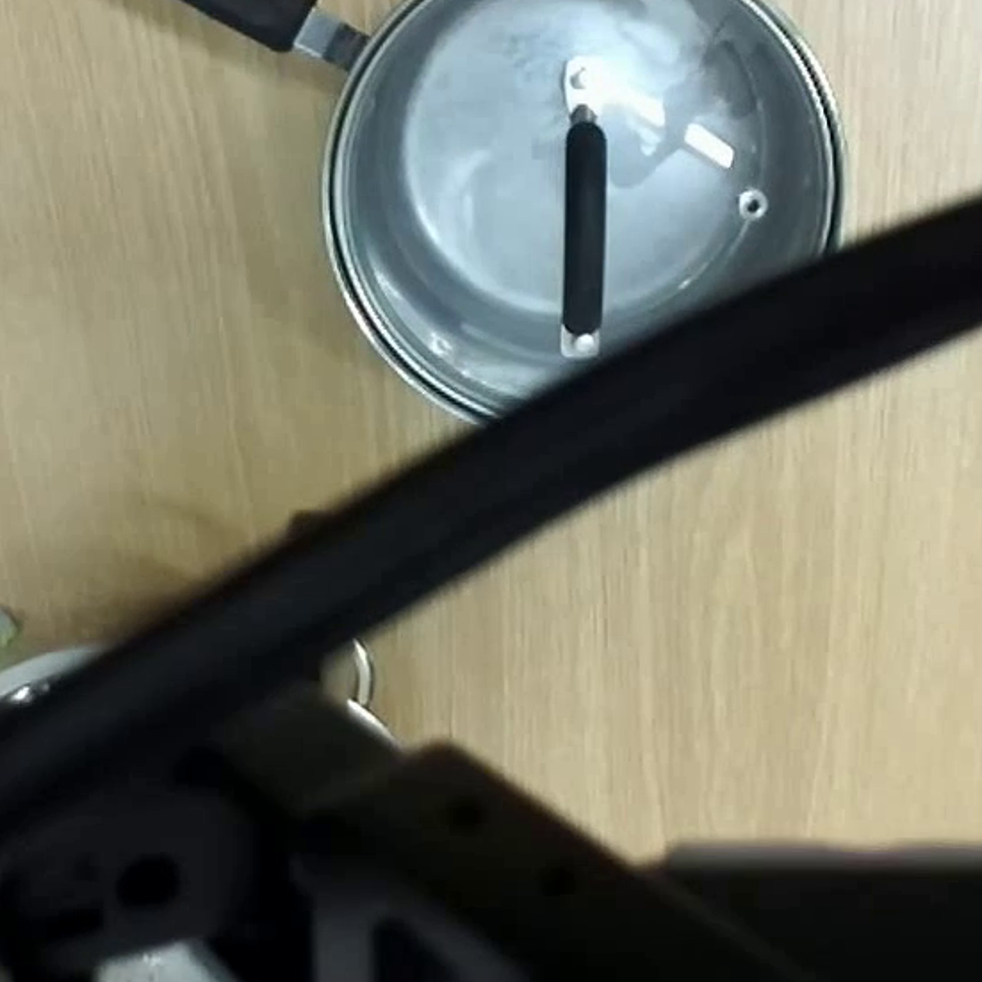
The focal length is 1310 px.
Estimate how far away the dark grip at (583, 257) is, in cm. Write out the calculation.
Physical size ≈ 6.5 cm
Endpoints: (582, 336), (587, 120)
Size in the image = √((587 − 582)² + (336 − 120)²) = 216 px
Depth = focal length × physical size ÷ size in the image = 1310 × 6.5 ÷ 216 = 39.4 cm
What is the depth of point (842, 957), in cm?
8.7
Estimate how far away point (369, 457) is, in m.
0.584
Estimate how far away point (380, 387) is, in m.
0.572
